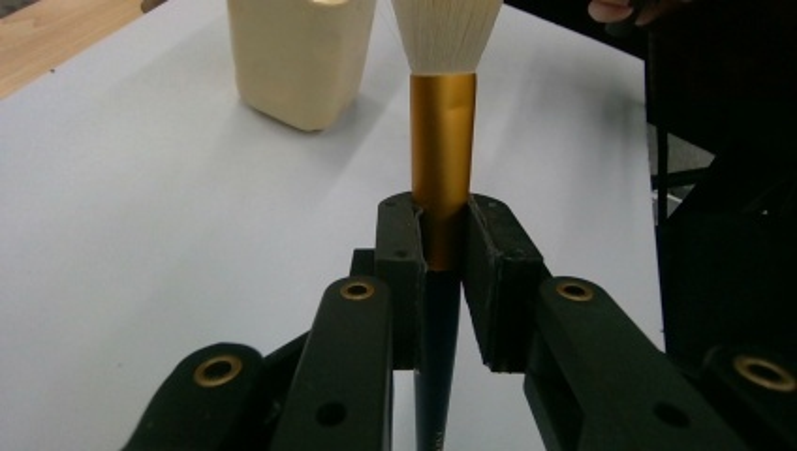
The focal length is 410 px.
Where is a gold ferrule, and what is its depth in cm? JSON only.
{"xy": [440, 93], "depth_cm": 8.2}
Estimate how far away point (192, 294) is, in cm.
24.0
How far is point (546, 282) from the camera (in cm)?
7.1
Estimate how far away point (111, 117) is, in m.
0.296
